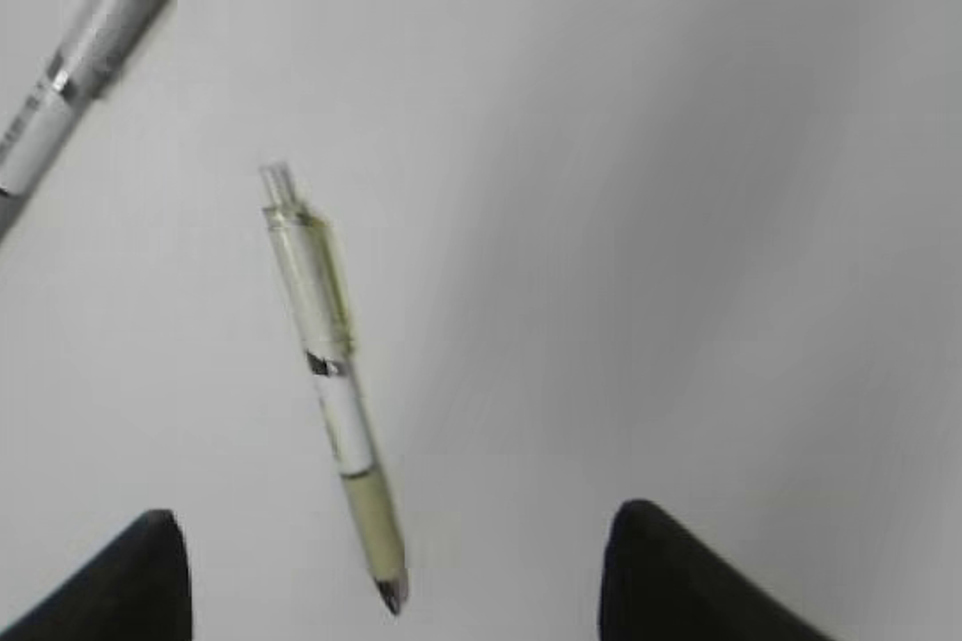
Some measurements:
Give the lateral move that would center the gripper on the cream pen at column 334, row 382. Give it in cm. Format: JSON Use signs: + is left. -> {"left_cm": 1.7}
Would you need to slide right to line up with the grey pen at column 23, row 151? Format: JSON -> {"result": false}
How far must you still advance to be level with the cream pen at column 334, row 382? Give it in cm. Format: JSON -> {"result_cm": 13.7}
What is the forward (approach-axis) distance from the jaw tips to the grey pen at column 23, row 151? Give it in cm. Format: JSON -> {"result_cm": 14.2}
